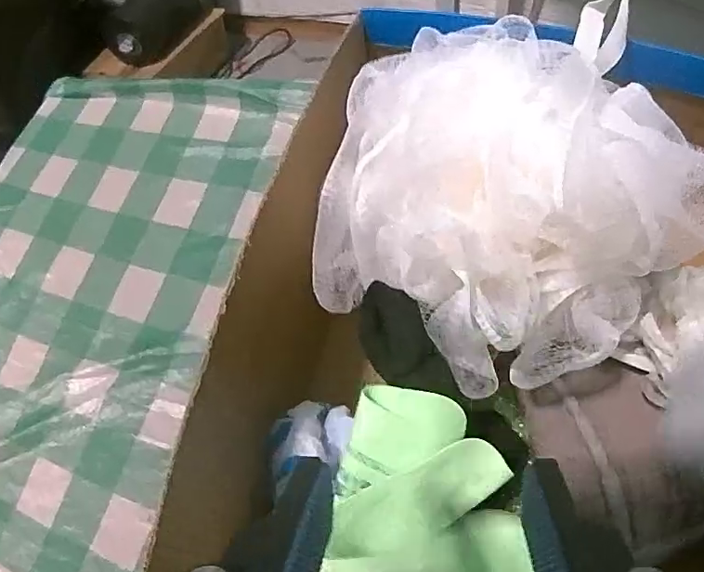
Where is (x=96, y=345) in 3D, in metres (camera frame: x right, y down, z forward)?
(-0.157, 0.034, 0.322)

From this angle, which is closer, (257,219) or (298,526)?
(298,526)

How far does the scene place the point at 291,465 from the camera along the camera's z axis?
0.719ft

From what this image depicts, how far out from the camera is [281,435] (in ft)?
0.75

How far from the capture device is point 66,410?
11.84 inches

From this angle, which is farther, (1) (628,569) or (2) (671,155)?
(2) (671,155)

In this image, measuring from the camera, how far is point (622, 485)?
0.627 feet

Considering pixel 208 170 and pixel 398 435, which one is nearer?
pixel 398 435

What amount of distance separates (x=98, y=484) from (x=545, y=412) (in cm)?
23.4

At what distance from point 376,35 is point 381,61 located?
85 mm

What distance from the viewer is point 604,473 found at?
7.75 inches

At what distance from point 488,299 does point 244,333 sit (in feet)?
0.28

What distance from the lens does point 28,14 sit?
73.1 cm

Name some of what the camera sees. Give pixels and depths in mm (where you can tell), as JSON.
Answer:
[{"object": "big white mesh bath pouf", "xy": [519, 190]}, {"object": "light green cloth", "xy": [426, 534]}, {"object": "green-and-white checked plastic cover", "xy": [54, 301], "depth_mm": 339}, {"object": "open cardboard box", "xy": [240, 348], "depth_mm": 197}]

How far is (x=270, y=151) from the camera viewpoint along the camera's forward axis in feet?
1.23

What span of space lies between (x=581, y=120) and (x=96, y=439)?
0.939ft

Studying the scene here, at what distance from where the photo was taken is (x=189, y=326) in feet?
1.06

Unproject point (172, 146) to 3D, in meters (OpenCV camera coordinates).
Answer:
(-0.131, -0.101, 0.390)
